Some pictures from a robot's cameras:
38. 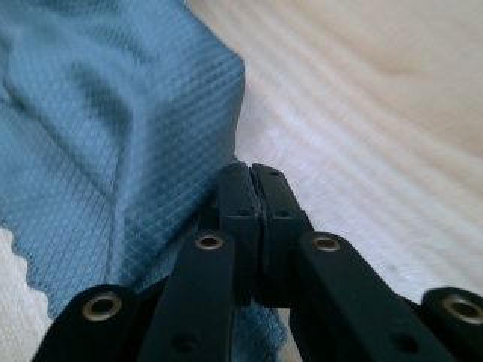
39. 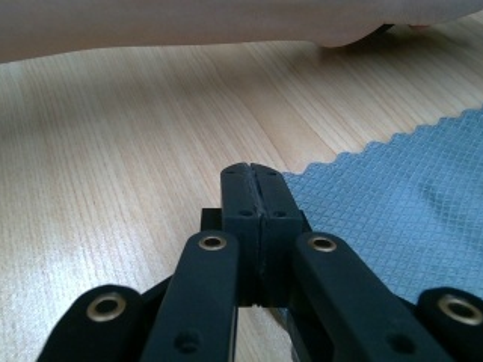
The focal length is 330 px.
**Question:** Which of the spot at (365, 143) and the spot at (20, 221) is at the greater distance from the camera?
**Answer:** the spot at (365, 143)

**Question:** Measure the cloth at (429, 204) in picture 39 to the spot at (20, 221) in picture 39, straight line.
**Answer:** 6.3 inches

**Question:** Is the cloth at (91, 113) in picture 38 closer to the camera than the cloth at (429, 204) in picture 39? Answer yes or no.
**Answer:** yes

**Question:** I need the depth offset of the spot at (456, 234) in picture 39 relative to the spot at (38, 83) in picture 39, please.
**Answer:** -1.1 inches

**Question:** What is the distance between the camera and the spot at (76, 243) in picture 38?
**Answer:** 3.9 inches

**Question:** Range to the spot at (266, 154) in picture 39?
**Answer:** 5.6 inches

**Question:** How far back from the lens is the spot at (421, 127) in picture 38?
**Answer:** 5.4 inches

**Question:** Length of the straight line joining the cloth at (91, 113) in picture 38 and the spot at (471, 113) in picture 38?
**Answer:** 5.8 inches

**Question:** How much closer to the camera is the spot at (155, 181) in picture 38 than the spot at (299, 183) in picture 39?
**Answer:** 2.0 inches

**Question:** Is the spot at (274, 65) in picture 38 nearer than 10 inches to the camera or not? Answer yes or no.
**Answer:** yes

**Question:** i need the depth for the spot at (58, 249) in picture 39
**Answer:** 4.5 inches

